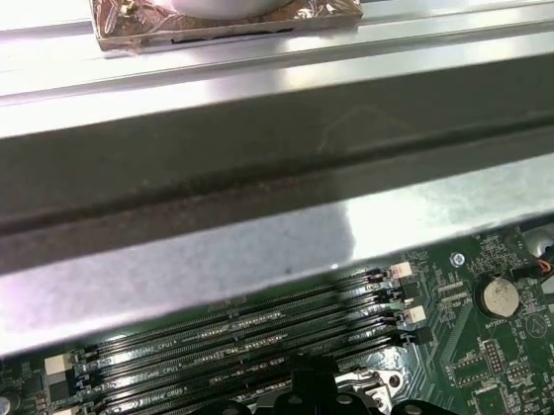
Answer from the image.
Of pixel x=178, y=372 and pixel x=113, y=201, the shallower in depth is pixel x=113, y=201.
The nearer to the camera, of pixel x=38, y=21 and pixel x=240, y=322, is pixel x=240, y=322.
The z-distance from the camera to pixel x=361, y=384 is 0.177m.
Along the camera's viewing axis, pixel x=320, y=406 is 0.107m out.
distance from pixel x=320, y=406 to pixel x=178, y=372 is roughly 0.087m
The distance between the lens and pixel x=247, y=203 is 0.039m.
